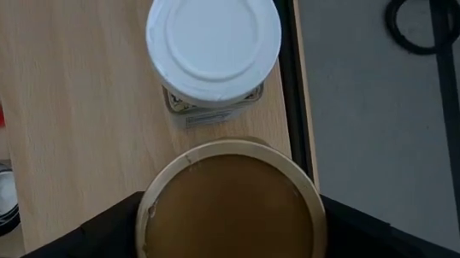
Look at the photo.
Q: Is my hand nearer to the white-capped jar at column 214, row 47 or to the tan-lidded jar at column 232, row 226? Answer in a sentence.
A: Measured against the white-capped jar at column 214, row 47 and the tan-lidded jar at column 232, row 226, the gripper tips sit closer to the tan-lidded jar.
